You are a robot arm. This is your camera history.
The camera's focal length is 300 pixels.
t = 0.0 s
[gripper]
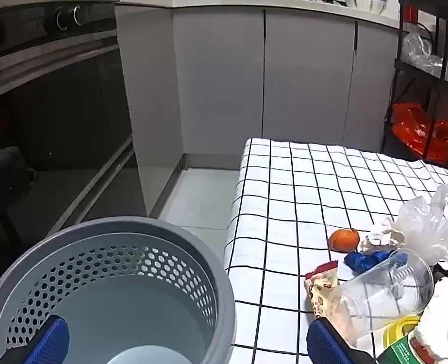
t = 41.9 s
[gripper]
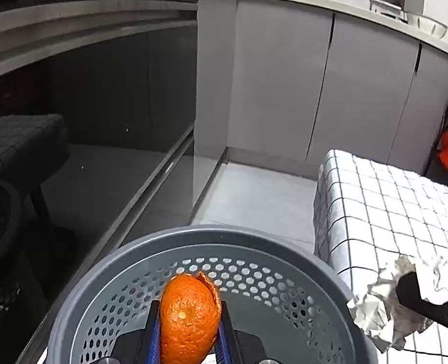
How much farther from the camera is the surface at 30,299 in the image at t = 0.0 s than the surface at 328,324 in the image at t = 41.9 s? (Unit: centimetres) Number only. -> 3.9
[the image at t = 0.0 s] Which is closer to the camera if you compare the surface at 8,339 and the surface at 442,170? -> surface at 8,339
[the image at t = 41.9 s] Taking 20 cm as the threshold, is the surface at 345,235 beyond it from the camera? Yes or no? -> Yes.
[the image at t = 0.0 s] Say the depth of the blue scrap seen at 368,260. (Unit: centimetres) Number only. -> 30.2
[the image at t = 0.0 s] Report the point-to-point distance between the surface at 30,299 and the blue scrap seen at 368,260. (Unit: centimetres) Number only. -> 40.7
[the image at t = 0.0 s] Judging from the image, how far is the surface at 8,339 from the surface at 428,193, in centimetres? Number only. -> 68.3
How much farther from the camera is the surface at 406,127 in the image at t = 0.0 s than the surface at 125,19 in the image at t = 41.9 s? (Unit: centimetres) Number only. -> 57.3
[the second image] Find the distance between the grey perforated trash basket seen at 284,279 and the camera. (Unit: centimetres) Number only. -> 29.3
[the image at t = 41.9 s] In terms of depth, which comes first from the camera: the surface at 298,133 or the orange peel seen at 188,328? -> orange peel seen at 188,328
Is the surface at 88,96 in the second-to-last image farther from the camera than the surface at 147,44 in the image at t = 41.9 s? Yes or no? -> Yes.
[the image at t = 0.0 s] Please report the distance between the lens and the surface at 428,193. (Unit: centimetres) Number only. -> 46.5
